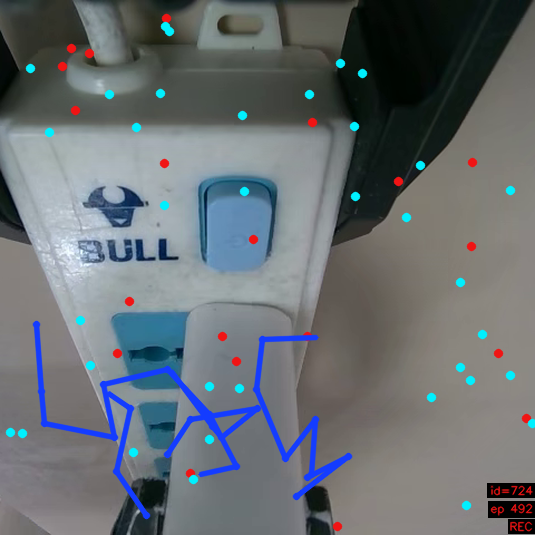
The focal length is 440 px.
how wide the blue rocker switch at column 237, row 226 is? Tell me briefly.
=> Measured across, the blue rocker switch at column 237, row 226 comes to 0.5 in.
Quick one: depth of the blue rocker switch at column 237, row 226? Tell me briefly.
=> The blue rocker switch at column 237, row 226 appears at a camera distance of 2.9 in.
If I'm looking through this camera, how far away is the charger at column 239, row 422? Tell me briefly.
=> The distance from the camera to the charger at column 239, row 422 is 2.9 in.
